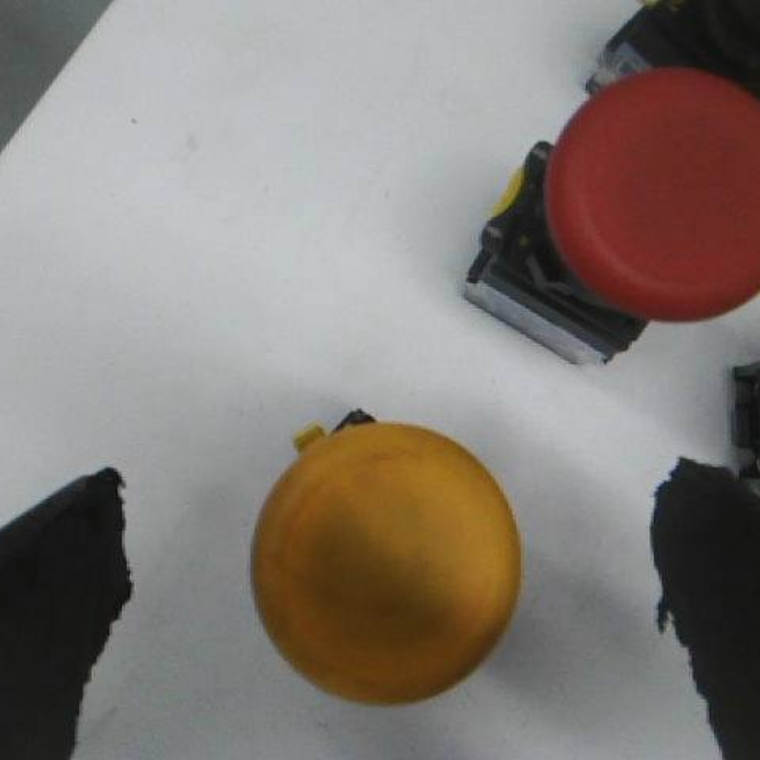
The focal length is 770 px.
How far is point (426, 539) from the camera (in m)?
0.11
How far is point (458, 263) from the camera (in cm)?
18.9
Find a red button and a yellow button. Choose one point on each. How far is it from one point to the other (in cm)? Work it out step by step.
Red button: pixel (672, 182), depth ≈ 11.5 cm
Yellow button: pixel (387, 545), depth ≈ 10.8 cm
Offset in the image plane ≈ 6.7 cm
Depth offset = 11.5 - 10.8 = 0.7 cm
Straight-line distance = √(offset in the image plane² + depth offset²) = √(6.7² + 0.7²) = 6.7 cm
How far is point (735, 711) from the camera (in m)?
0.09
